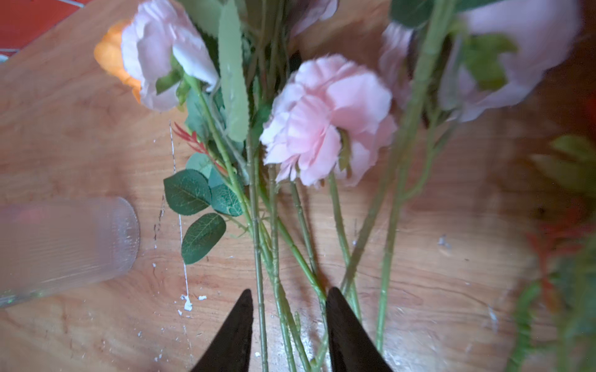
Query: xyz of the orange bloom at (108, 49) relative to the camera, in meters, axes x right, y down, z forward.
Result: (-0.154, -0.103, 0.177)
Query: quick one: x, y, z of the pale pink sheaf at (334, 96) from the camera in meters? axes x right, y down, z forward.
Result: (0.021, -0.038, 0.101)
